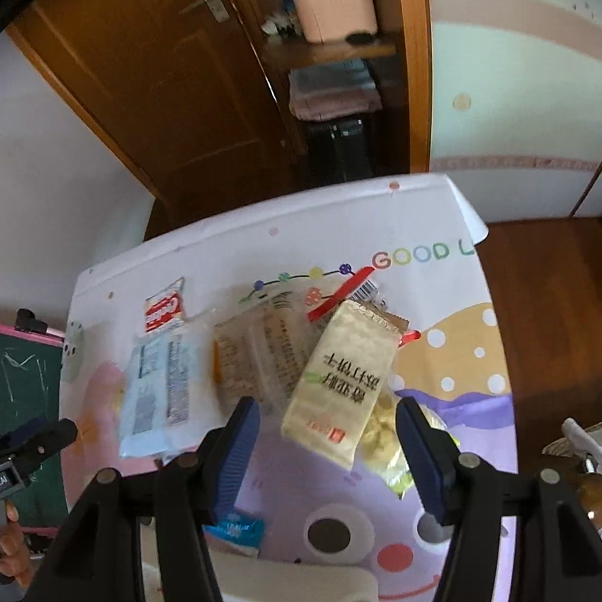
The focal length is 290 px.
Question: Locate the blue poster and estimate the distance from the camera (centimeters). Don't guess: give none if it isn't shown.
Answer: none

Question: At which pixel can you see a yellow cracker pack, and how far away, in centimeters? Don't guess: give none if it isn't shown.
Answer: (346, 380), 20.6 centimeters

